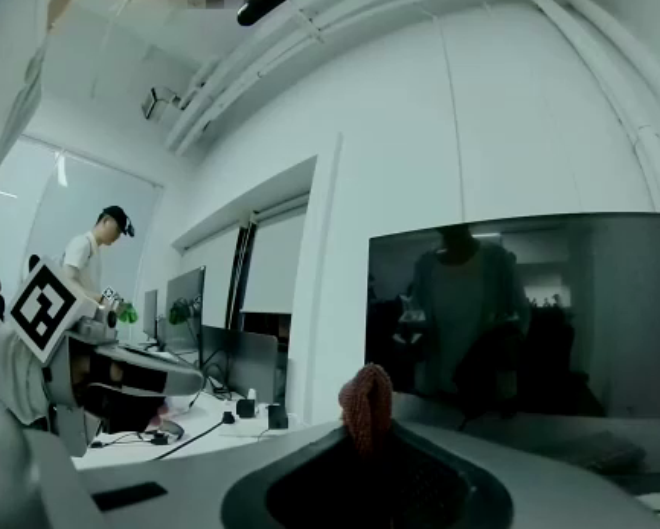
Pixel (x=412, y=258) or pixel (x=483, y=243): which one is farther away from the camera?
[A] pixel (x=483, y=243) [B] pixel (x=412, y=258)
B
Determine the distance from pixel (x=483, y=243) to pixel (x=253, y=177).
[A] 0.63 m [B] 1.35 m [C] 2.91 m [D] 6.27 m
B
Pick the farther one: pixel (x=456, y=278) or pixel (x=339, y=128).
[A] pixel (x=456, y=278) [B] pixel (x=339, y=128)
B
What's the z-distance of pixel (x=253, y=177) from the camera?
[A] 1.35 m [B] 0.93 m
A
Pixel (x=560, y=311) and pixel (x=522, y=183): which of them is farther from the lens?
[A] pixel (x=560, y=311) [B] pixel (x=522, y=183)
B
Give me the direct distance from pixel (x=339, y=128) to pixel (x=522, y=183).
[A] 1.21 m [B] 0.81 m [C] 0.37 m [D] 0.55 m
B
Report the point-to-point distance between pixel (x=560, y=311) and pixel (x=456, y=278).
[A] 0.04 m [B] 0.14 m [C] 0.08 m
B
